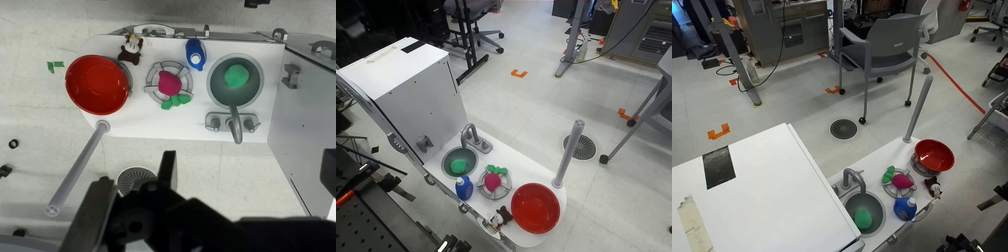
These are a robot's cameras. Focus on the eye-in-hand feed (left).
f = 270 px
The range from the camera to the tall grey post seen at (78, 165) is 656 mm.
Looking through the camera, the green toy seen at (237, 75) is about 728 mm away.
The distance from the camera to the grey sink seen at (211, 93) comes out to 762 mm.
To fit around the green toy seen at (237, 75), the fingers should spread 64 mm.
